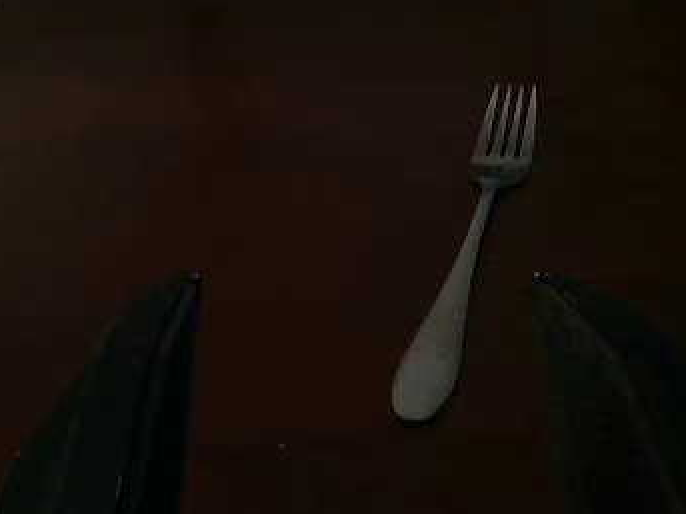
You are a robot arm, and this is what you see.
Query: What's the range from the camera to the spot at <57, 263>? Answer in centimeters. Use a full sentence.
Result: In this image, the depth of the spot at <57, 263> is roughly 31 cm.
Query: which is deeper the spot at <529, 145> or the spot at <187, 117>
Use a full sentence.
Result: Checking the spot at <529, 145> against the spot at <187, 117>, the farther from the camera turns out to be the spot at <187, 117>.
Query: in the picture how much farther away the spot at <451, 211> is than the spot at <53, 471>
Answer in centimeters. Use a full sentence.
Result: The distance from the camera to the spot at <451, 211> minus the distance to the spot at <53, 471> comes out to 23 cm.
